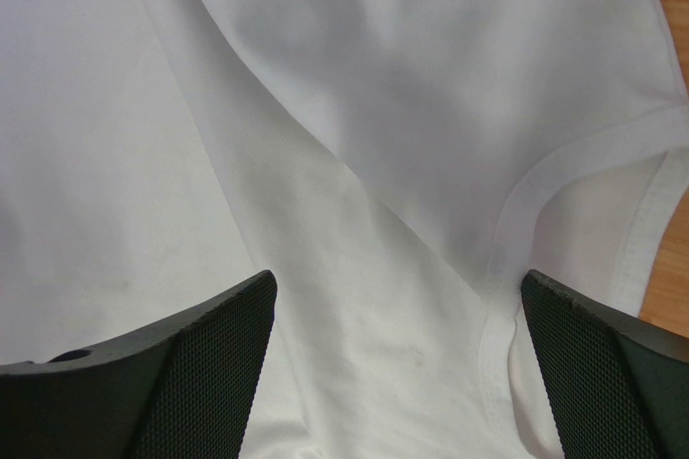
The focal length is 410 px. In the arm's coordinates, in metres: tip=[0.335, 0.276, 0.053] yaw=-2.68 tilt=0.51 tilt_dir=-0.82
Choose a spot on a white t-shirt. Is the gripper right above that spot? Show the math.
White t-shirt: pixel (339, 142)
Spot straight below the gripper: (414, 237)
Error right in the picture ≈ -0.030 m
Error up in the picture ≈ 0.041 m
Picture right, in the arm's axes = (cos(yaw), sin(yaw)) = (cos(-2.68), sin(-2.68)) = (-0.895, -0.445)
Picture up, in the arm's axes = (-sin(yaw), cos(yaw)) = (0.445, -0.895)
Move = error right × picture right + error up × picture up = -0.030 × (-0.895, -0.445) + 0.041 × (0.445, -0.895) = (0.045, -0.023) m
New position = tip + move = (0.335, 0.276) + (0.045, -0.023) = (0.380, 0.253) m
Length of the move = √(0.045² + (-0.023)²) = 0.051 m
Lined up (within 0.02 m)? 0.051 ≥ 0.02, so no
